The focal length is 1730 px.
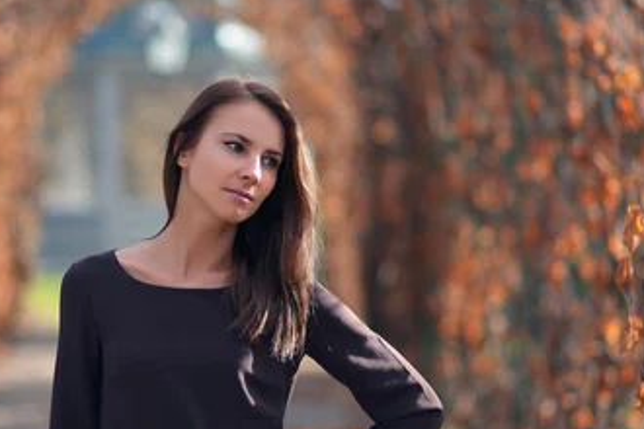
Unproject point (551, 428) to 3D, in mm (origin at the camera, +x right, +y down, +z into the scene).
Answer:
(878, 820, 6658)

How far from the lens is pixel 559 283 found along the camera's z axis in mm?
6407

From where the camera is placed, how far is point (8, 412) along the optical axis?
10.3 meters

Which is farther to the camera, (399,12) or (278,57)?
(278,57)

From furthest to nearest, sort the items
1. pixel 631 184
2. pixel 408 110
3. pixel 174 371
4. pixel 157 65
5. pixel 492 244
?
pixel 157 65
pixel 408 110
pixel 492 244
pixel 631 184
pixel 174 371

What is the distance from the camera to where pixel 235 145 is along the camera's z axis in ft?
9.24

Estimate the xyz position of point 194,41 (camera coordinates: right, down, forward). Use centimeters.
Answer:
(-204, -276, 2763)

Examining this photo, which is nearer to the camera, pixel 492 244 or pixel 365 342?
pixel 365 342

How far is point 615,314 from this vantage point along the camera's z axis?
5.71 meters

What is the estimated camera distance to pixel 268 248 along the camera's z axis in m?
2.86

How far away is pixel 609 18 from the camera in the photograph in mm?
5198

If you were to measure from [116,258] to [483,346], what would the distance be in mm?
5692

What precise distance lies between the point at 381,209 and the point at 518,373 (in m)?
2.69

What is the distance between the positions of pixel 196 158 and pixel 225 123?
0.08 m

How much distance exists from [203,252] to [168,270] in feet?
0.24

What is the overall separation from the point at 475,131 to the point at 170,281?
200 inches

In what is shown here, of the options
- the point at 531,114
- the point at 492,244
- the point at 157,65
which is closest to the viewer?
the point at 531,114

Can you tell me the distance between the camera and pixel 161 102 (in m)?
30.8

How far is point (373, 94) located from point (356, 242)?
1493mm

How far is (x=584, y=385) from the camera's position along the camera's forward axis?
244 inches

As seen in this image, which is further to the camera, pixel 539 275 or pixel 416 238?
pixel 416 238

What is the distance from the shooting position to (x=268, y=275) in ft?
9.20

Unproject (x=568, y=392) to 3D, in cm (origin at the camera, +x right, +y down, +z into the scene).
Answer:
(90, 65, 631)
